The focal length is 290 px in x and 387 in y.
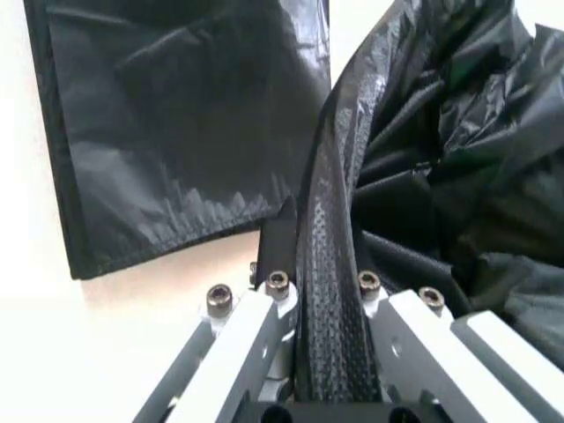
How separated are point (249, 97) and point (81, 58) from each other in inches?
5.94

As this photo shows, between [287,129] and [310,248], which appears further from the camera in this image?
[287,129]

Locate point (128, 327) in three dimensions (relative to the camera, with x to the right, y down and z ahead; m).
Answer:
(-0.172, 0.097, 0.320)

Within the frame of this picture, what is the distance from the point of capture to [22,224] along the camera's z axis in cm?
24.7

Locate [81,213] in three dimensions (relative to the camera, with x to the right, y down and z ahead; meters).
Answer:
(-0.165, 0.001, 0.234)

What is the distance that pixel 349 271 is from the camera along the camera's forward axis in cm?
8.7

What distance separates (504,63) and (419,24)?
0.060 m

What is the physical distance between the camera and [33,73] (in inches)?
9.13

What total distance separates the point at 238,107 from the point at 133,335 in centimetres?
22.7

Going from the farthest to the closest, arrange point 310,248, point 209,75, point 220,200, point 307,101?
point 307,101
point 220,200
point 209,75
point 310,248

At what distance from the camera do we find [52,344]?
27.9cm

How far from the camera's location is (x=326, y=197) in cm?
9.9

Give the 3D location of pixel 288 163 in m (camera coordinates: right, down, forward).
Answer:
(0.011, -0.046, 0.355)

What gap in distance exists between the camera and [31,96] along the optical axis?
23.4cm

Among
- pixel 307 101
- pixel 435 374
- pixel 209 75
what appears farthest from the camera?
pixel 307 101

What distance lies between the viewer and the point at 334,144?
10.8 centimetres

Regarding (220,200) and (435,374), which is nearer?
(435,374)

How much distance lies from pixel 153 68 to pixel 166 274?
173mm

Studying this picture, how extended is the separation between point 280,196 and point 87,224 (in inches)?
8.02

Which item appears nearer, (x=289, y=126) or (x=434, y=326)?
(x=434, y=326)

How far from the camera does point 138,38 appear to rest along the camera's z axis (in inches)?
9.50

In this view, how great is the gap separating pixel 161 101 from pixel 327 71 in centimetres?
21.0

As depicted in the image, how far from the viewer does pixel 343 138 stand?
0.109m
